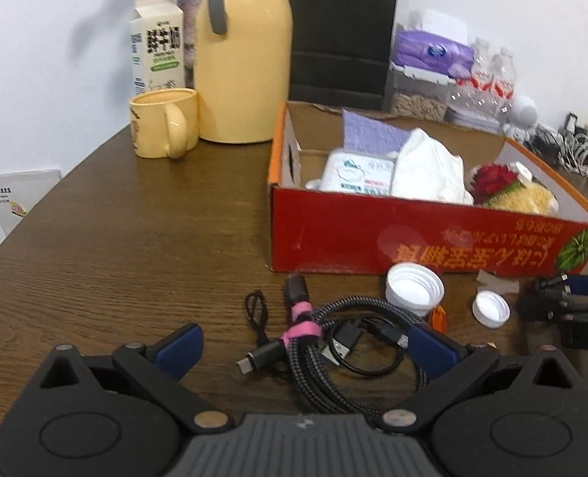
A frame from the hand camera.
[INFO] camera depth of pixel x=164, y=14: 38.9 centimetres
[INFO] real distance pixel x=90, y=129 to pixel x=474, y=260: 84.2 centimetres
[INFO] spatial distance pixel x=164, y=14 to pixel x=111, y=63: 27.8 centimetres
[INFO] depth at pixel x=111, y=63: 56.8 centimetres
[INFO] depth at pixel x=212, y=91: 39.2 centimetres
